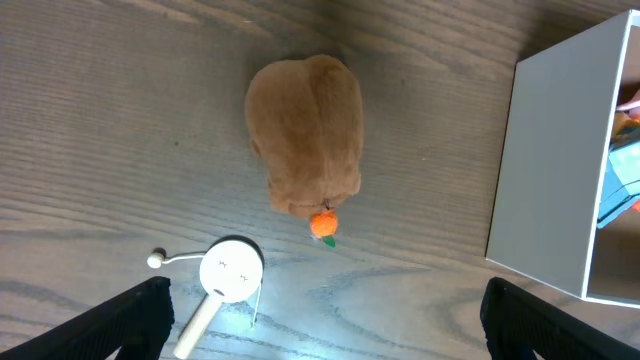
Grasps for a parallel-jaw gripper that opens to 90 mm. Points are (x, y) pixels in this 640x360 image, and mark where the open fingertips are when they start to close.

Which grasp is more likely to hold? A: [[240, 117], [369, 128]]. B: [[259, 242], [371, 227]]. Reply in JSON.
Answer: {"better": "A", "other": "off_balance"}

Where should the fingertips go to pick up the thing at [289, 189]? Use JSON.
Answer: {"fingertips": [[248, 144], [372, 119]]}

